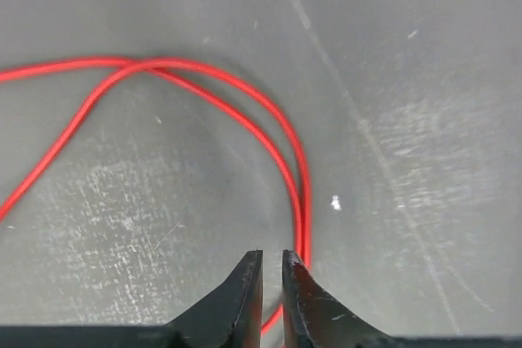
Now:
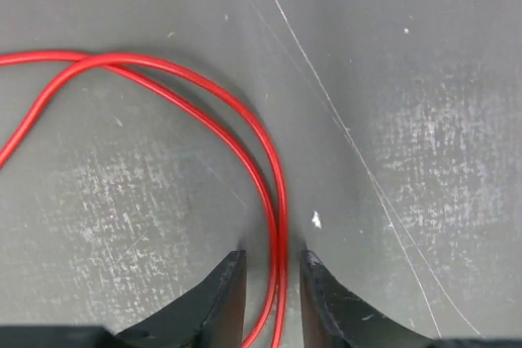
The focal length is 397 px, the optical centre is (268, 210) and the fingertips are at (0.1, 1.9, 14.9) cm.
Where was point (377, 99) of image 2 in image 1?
[389, 94]
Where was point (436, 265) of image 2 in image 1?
[441, 241]
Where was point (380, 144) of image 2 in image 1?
[392, 134]
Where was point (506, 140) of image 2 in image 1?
[501, 127]
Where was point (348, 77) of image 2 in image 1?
[363, 75]
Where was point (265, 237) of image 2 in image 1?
[290, 220]
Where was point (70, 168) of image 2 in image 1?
[113, 163]
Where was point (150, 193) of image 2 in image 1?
[186, 184]
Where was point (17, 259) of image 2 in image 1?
[62, 248]
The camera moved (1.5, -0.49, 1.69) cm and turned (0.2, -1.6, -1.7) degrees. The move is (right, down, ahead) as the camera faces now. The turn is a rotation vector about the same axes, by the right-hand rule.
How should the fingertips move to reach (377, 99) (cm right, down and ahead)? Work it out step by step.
In image 1: (389, 94)
Lens distortion: small
Corrected for the turn = (389, 94) rotated by (-0.2, 1.6, 1.7) degrees = (405, 98)
Parallax in x = 405 − 377 = 28 px
Pixels from centre = 405 − 268 = 137 px
Depth = (focal length × move right − pixels from centre × move ahead) / parallax = (397 × 1.5 − 137 × 1.69) / 28 = (595.5 − 231.53) / 28 = 363.97 / 28 = 13.0 cm
Right of the camera = (x − centre x) × depth / focal length = (377 − 268) × 13.0 / 397 = 3.6 cm
Down from the camera = (y − centre y) × depth / focal length = (99 − 210) × 13.0 / 397 = -3.6 cm
From the fingertips = (right, down, depth) − fingertips = (3.6, -3.6, 13.0) − (0.1, 1.9, 14.9) = (3.5, -5.5, -1.9) cm
Would the fingertips close on that exact spot? no
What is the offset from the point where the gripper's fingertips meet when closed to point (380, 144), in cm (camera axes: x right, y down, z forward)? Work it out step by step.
In image 1: (392, 134)
Lens distortion: small
Corrected for the turn = (392, 134) rotated by (-0.2, 1.6, 1.7) degrees = (406, 139)
Parallax in x = 406 − 380 = 26 px
Pixels from centre = 406 − 268 = 138 px
Depth = (focal length × move right − pixels from centre × move ahead) / parallax = (397 × 1.5 − 138 × 1.69) / 26 = (595.5 − 233.22) / 26 = 362.28 / 26 = 13.9 cm
Right of the camera = (x − centre x) × depth / focal length = (380 − 268) × 13.9 / 397 = 3.9 cm
Down from the camera = (y − centre y) × depth / focal length = (144 − 210) × 13.9 / 397 = -2.3 cm
From the fingertips = (right, down, depth) − fingertips = (3.9, -2.3, 13.9) − (0.1, 1.9, 14.9) = (3.8, -4.2, -1.0) cm
Would the fingertips close on that exact spot? no
